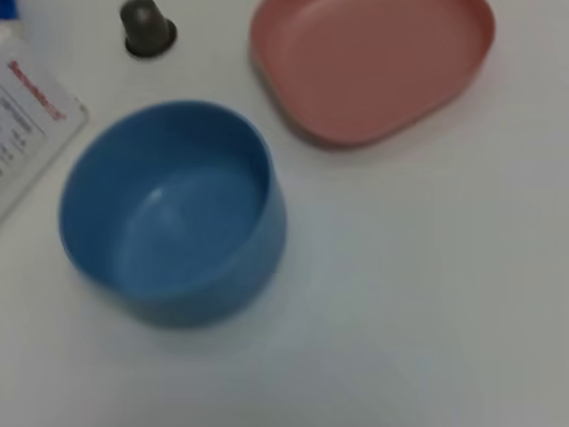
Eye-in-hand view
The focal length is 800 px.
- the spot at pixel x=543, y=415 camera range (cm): 34.8
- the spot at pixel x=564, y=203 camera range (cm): 40.9
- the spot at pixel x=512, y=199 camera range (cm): 41.9
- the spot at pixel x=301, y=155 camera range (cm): 47.1
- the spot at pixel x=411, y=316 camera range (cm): 39.2
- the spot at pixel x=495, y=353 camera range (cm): 37.1
